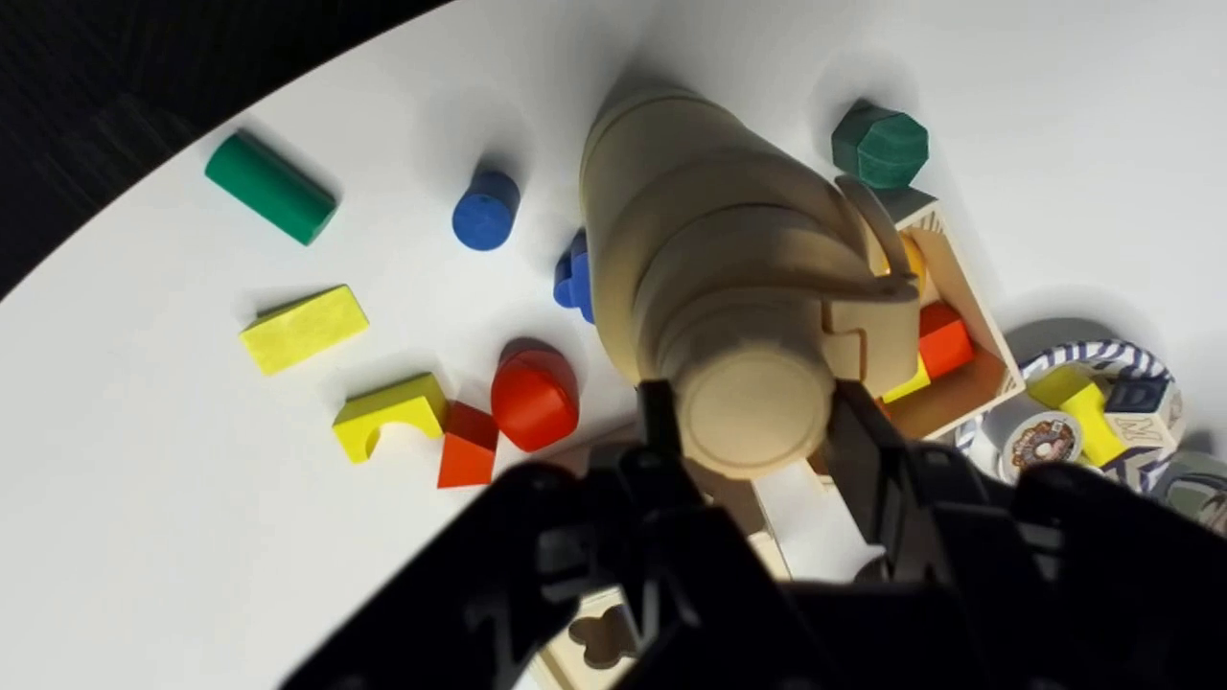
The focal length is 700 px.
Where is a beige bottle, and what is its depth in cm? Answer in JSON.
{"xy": [748, 312], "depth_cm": 16.4}
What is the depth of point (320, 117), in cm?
38.8
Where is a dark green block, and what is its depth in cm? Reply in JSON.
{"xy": [249, 171], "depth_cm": 37.3}
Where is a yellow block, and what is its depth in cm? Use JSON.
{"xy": [295, 332], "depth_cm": 42.8}
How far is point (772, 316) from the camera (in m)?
0.164
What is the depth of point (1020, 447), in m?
0.440
